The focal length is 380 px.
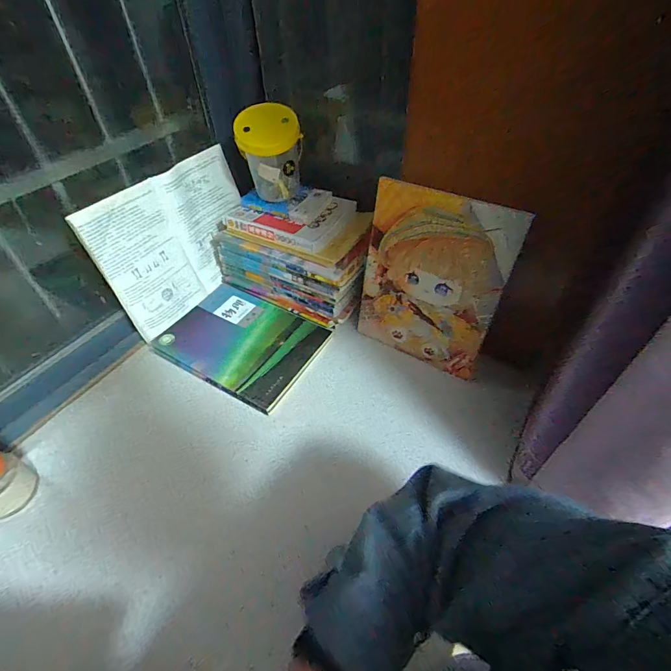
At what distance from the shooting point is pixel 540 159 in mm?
489

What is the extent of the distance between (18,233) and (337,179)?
2.209ft

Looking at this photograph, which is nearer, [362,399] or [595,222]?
[595,222]

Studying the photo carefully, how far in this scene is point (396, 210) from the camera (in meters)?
0.603

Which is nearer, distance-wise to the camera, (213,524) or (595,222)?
(595,222)

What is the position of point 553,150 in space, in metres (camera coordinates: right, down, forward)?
(0.269, -0.228, 0.467)

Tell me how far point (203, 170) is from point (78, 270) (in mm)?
314

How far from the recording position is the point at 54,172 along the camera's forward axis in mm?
630

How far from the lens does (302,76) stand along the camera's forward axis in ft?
2.773

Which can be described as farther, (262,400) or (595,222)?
(262,400)

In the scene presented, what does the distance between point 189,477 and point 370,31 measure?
86.4cm

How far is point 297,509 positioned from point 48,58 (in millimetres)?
767

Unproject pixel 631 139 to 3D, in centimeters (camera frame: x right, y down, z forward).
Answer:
(27.2, -18.0, 34.8)

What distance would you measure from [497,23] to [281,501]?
724mm

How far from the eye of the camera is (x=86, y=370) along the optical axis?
0.716 meters

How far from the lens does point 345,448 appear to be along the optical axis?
0.610 m

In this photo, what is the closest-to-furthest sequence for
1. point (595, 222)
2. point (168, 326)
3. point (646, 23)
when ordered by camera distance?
1. point (646, 23)
2. point (595, 222)
3. point (168, 326)

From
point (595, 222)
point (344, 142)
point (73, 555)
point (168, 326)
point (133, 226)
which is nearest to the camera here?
point (595, 222)

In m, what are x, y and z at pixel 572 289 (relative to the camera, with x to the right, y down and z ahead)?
(0.306, -0.060, 0.490)

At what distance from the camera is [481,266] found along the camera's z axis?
57.3cm

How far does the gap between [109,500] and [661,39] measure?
81.3 cm

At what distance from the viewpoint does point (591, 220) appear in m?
0.422

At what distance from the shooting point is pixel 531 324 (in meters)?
0.590
